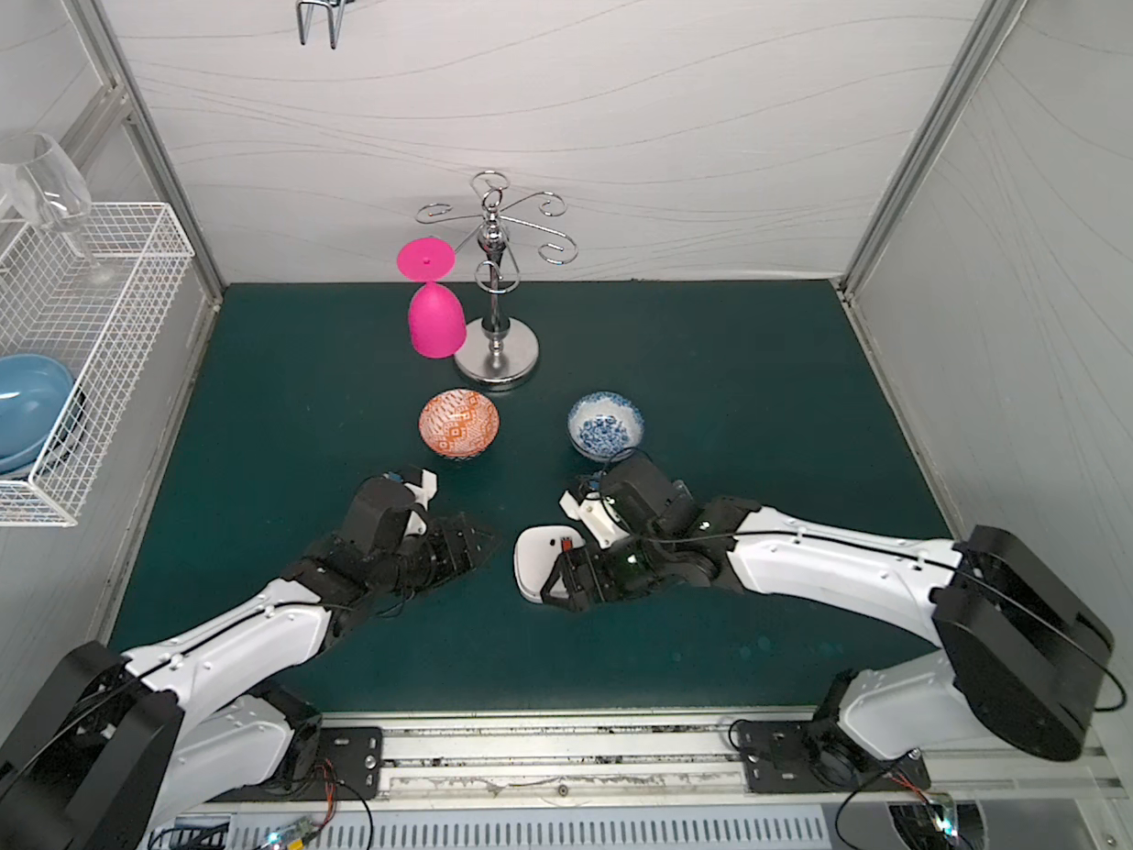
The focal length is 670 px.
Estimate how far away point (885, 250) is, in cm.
118.2
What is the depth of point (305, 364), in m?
1.109
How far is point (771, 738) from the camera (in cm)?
76.4
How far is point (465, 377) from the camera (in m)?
1.096
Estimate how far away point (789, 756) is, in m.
0.752
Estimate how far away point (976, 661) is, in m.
0.439
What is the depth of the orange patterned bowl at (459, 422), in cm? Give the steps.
Endpoints: (459, 386), (459, 458)
Actual size ~ 10.9 cm
Size in pixels = 458 - 386 = 72 px
Depth = focal length * actual size / size in pixels = 670 * 10.9 / 72 = 101.4 cm
